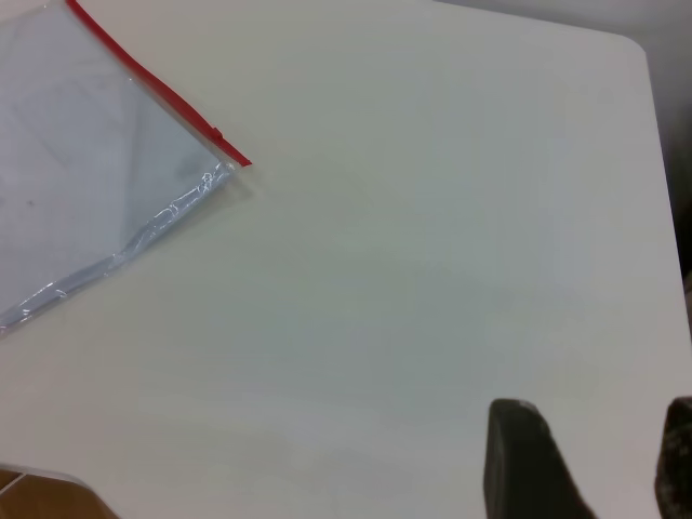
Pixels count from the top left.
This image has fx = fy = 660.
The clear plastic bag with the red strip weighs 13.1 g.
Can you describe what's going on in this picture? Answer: A pale, smooth tabletop fills most of the view, with a clear plastic bag with a red zip strip lying at the upper left. Two dark gripper fingers reach in at the lower right, and part of a brown object shows at the lower left corner. Beyond the table's right edge it is mostly dark.
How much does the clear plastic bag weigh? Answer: 13.1 g
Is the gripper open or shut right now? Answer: Open, with a gap between the fingers
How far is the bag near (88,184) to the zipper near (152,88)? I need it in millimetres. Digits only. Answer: 124
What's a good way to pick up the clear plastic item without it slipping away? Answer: Pinch it gently by its stiffer red edge, since the clear plastic is thin and floppy.
